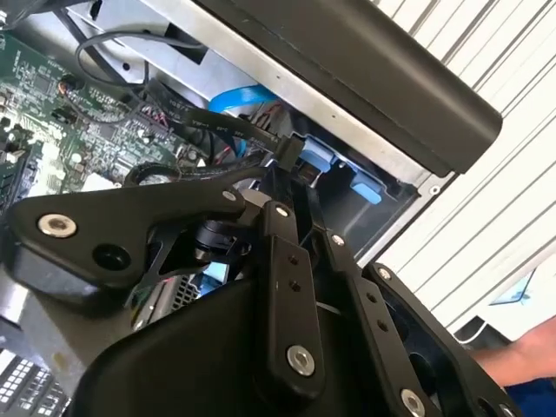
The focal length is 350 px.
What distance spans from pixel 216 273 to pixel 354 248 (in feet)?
0.266

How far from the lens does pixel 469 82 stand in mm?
298

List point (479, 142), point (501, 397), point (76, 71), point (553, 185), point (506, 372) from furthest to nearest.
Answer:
point (506, 372) → point (553, 185) → point (76, 71) → point (479, 142) → point (501, 397)

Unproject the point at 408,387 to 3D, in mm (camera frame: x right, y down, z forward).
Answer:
(27, 37, 70)

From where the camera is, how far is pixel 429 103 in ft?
0.476

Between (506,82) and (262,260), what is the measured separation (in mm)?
315

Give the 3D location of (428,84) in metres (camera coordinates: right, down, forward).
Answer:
(0.064, -0.051, 0.143)

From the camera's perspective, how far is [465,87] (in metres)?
0.148

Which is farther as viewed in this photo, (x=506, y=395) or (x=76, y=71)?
(x=76, y=71)

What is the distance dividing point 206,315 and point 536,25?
34.8 centimetres

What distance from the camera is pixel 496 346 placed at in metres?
0.628

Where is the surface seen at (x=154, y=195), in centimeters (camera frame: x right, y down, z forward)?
(-3.3, -0.3, 9.4)

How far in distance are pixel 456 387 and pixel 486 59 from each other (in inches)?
11.74

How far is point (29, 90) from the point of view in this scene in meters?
0.285

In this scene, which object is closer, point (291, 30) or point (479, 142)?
point (291, 30)

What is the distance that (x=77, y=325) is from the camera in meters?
0.065

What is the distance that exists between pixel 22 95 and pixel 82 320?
0.305 metres

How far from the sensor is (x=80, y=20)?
265mm

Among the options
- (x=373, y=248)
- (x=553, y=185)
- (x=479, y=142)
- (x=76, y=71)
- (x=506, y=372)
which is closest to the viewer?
(x=479, y=142)

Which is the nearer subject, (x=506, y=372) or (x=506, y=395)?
(x=506, y=395)

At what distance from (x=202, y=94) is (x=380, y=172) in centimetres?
11.5

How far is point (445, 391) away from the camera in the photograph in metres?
0.087

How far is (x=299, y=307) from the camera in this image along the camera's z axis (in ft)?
0.257
